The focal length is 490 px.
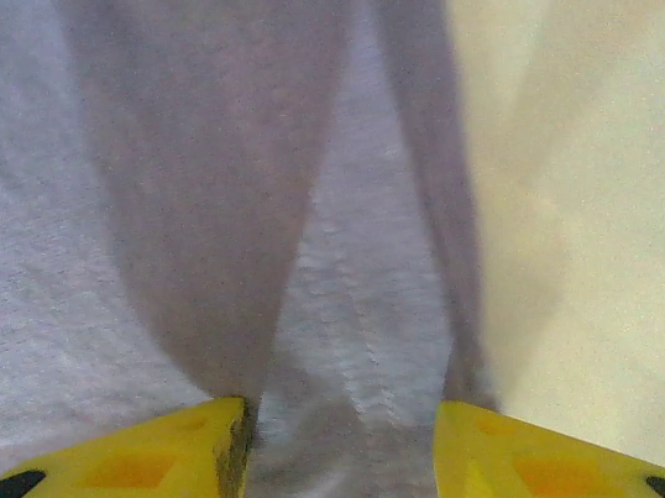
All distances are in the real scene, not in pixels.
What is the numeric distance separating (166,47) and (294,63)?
0.062 feet

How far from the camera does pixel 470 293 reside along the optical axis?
0.322 ft

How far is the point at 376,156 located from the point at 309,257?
2.2cm

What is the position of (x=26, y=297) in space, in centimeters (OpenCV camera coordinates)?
(-5.2, 0.8, 8.2)

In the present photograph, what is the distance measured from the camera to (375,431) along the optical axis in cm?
10.8

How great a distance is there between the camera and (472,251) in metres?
0.094

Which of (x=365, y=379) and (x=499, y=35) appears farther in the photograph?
(x=365, y=379)

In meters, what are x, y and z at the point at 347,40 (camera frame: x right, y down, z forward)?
(0.002, -0.032, 0.075)

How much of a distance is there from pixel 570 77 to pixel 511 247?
33mm

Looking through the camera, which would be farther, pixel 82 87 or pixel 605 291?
pixel 605 291

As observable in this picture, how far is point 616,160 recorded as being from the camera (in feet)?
0.302

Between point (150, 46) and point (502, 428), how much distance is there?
0.080 meters

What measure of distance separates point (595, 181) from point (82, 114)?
0.091 meters

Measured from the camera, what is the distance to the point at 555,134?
0.088 meters

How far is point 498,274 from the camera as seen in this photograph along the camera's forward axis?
0.098m

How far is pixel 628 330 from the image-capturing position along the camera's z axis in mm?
110

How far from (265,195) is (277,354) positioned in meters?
0.032

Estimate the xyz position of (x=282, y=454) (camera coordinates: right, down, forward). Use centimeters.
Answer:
(-1.1, 4.3, 10.2)

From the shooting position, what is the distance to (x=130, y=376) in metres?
0.092

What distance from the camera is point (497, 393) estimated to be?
4.36 inches

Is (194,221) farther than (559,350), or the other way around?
(559,350)
